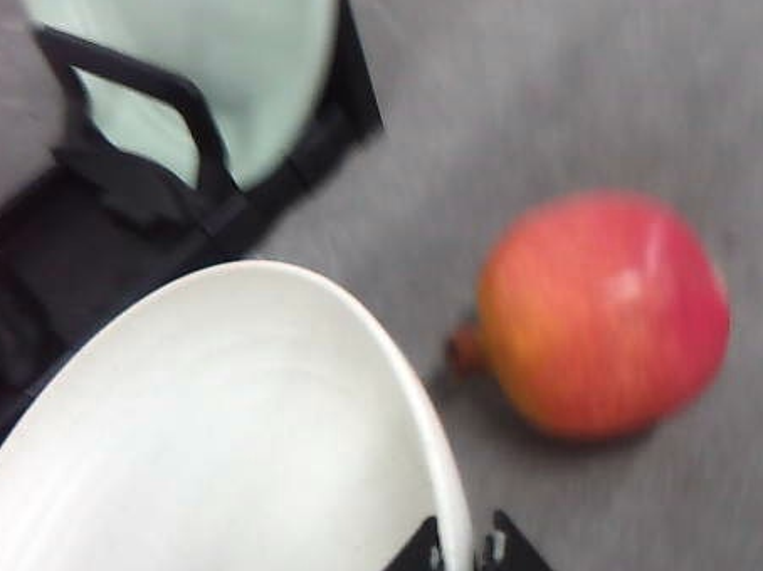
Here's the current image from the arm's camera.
Prompt: Would the horizontal pixel coordinate of the centre be larger than that of the fruit at (600, 333)?
Response: No.

Prompt: Sliding the fruit at (600, 333) straight sideways out of the frame, which way is the longer trip, left or right?
Response: Left.

